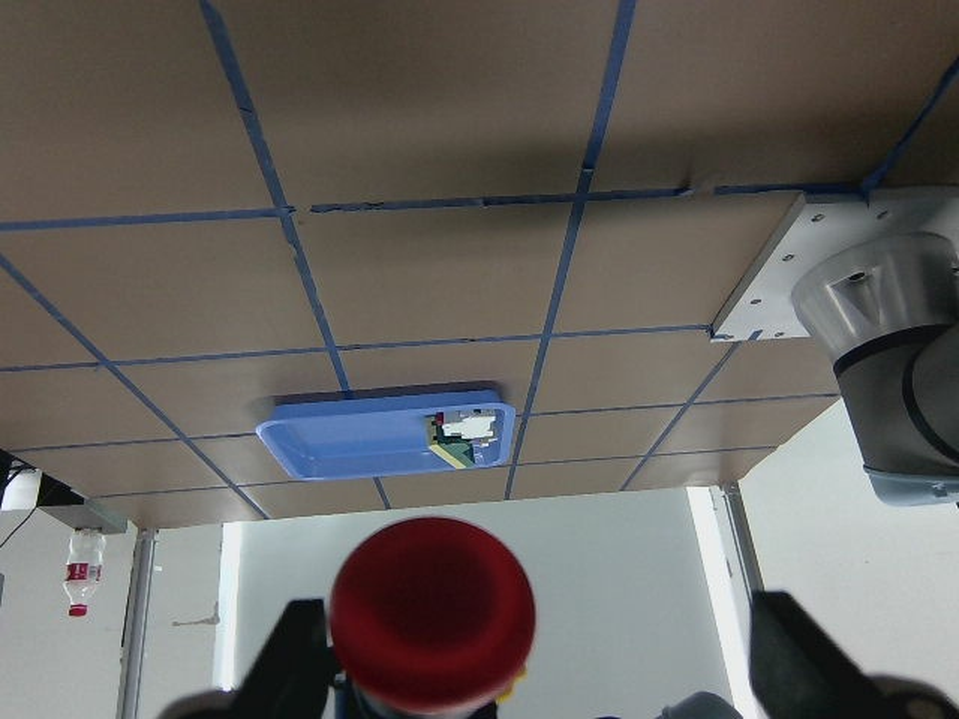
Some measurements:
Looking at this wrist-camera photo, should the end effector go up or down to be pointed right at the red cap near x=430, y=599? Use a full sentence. In the wrist camera frame, the gripper points at the red cap near x=430, y=599 by going up.
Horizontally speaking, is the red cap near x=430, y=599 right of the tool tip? No
